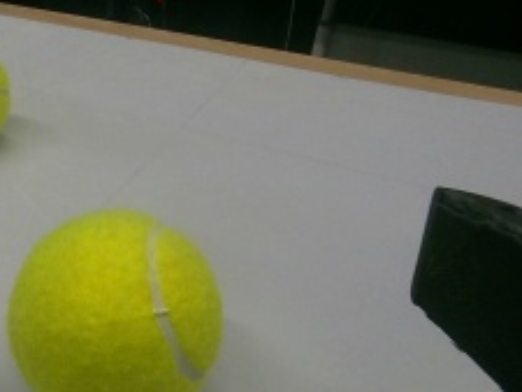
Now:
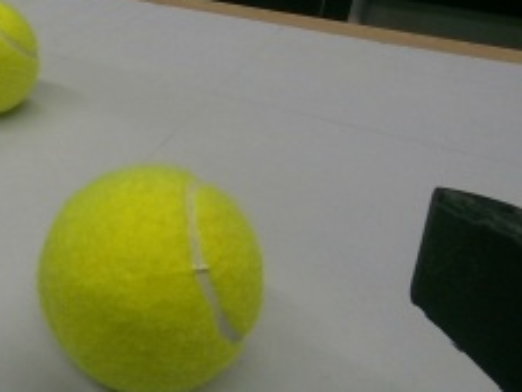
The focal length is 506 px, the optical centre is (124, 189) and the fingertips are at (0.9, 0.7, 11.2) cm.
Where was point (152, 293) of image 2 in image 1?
[115, 337]
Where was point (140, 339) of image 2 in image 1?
[104, 381]
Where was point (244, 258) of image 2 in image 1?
[203, 300]
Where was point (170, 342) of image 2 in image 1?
[133, 383]
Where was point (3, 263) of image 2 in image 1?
out of view
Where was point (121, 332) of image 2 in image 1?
[87, 375]
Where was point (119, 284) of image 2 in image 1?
[84, 328]
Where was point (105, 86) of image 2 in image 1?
[76, 121]
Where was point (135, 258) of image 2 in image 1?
[99, 303]
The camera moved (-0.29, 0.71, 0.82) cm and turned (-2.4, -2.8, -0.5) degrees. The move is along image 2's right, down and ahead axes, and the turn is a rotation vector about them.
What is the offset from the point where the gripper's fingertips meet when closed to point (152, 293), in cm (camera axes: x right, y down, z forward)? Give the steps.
In image 1: (115, 337)
Lens distortion: small
With the camera's turn undone = (115, 337) rotated by (2.4, 2.8, 0.5) degrees = (139, 314)
Shift in y = 314 − 293 = 21 px
Pixels from centre = 314 − 189 = 125 px
Depth = (focal length × move down − pixels from centre × move ahead) / shift = (506 × 0.71 − 125 × 0.82) / 21 = (359.26 − 102.5) / 21 = 256.76 / 21 = 12.2 cm
Right of the camera = (x − centre x) × depth / focal length = (152 − 124) × 12.2 / 506 = 0.7 cm
Down from the camera = (y − centre y) × depth / focal length = (293 − 189) × 12.2 / 506 = 2.5 cm
From the fingertips = (right, down, depth) − fingertips = (0.7, 2.5, 12.2) − (0.9, 0.7, 11.2) = (-0.2, 1.8, 1.0) cm
Would closing now pinch that exact spot? no
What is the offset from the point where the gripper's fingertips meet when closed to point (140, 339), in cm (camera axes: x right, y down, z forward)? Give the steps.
In image 1: (104, 381)
Lens distortion: small
With the camera's turn undone = (104, 381) rotated by (2.4, 2.8, 0.5) degrees = (127, 357)
Shift in y = 357 − 339 = 18 px
Pixels from centre = 357 − 189 = 168 px
Depth = (focal length × move down − pixels from centre × move ahead) / shift = (506 × 0.71 − 168 × 0.82) / 18 = (359.26 − 137.76) / 18 = 221.5 / 18 = 12.3 cm
Right of the camera = (x − centre x) × depth / focal length = (140 − 124) × 12.3 / 506 = 0.4 cm
Down from the camera = (y − centre y) × depth / focal length = (339 − 189) × 12.3 / 506 = 3.6 cm
From the fingertips = (right, down, depth) − fingertips = (0.4, 3.6, 12.3) − (0.9, 0.7, 11.2) = (-0.5, 2.9, 1.1) cm
Would closing now pinch that exact spot? no
